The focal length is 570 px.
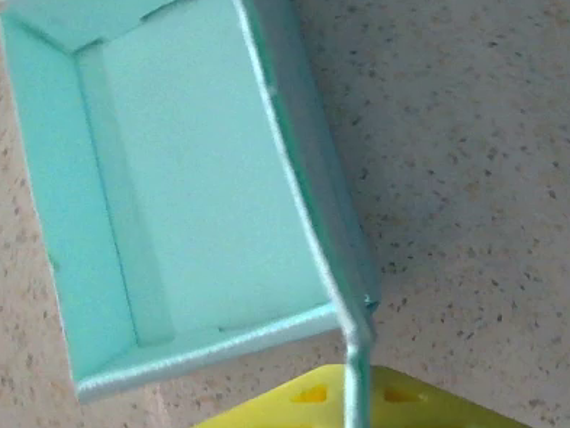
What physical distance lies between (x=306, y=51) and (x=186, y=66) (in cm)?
5.2

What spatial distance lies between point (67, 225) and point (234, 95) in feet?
0.27

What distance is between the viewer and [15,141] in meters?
0.27

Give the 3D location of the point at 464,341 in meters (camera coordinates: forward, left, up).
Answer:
(0.220, -0.071, -0.050)

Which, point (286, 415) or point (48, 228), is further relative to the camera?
point (48, 228)

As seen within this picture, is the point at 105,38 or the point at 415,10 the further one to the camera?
the point at 105,38

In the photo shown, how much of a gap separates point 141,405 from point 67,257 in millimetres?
74

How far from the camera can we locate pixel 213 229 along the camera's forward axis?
24.0cm

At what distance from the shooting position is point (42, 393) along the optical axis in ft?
0.85

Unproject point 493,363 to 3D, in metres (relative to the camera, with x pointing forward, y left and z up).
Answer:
(0.217, -0.082, -0.059)

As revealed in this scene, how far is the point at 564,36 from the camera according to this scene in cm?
21.3

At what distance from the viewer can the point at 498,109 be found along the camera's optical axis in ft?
0.72

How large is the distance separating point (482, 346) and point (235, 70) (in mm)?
151

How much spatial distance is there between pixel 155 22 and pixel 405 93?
0.367 feet

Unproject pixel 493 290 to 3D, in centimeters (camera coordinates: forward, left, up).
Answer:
(21.8, -8.2, -3.0)

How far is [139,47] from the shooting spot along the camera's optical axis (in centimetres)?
24.9

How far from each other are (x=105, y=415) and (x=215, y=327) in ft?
0.21

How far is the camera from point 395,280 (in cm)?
22.6

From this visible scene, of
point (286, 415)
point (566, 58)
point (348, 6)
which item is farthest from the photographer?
point (348, 6)

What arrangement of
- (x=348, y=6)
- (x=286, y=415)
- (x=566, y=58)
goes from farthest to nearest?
(x=348, y=6)
(x=566, y=58)
(x=286, y=415)

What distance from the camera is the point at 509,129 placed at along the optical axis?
0.713 feet

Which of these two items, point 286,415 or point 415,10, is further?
point 415,10

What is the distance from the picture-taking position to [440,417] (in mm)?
72
